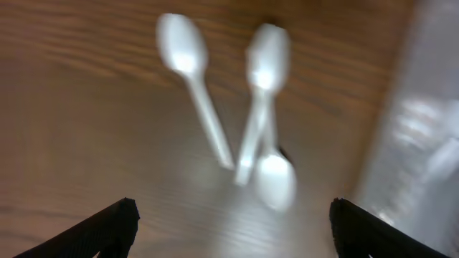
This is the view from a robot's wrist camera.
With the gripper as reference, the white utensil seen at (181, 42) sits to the left.
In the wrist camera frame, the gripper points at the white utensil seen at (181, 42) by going up.
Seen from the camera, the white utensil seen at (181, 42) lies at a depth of 23 centimeters.
